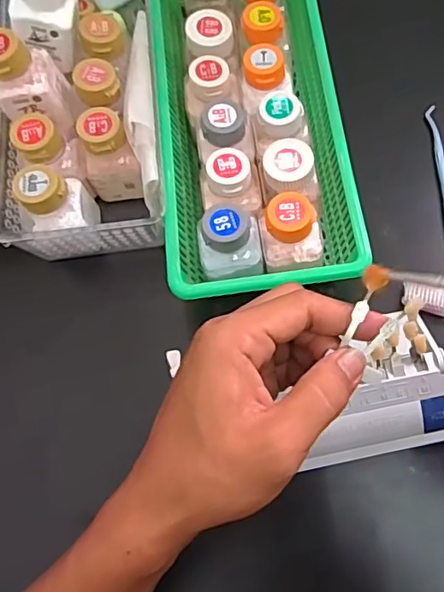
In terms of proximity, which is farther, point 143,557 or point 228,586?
point 228,586

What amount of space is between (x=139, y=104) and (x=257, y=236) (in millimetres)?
119

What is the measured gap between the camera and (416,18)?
547mm

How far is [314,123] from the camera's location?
407 millimetres

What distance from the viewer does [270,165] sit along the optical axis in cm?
36.2

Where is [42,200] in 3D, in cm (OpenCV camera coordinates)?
(-11.1, -6.1, 37.4)

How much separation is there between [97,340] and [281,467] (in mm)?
436

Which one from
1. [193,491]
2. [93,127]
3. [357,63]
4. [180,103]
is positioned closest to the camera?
[193,491]

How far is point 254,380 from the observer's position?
0.865ft

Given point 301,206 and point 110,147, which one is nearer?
point 301,206

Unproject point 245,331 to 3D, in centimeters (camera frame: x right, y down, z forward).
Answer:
(1.2, 1.7, 26.4)

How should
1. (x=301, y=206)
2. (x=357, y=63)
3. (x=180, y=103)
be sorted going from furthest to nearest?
(x=357, y=63) → (x=180, y=103) → (x=301, y=206)

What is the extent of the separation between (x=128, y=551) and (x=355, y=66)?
515mm

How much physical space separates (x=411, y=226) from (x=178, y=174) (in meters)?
0.318

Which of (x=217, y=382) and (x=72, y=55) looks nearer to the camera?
(x=217, y=382)

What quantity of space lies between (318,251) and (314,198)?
4.3 cm

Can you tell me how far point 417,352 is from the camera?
1.137 feet

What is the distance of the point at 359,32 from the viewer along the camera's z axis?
0.557 metres

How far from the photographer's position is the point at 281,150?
367 millimetres

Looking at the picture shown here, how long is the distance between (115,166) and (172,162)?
0.053m

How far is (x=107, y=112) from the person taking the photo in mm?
389

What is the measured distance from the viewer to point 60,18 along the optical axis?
1.318 feet

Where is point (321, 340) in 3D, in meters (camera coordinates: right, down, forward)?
(0.054, 0.024, 0.287)
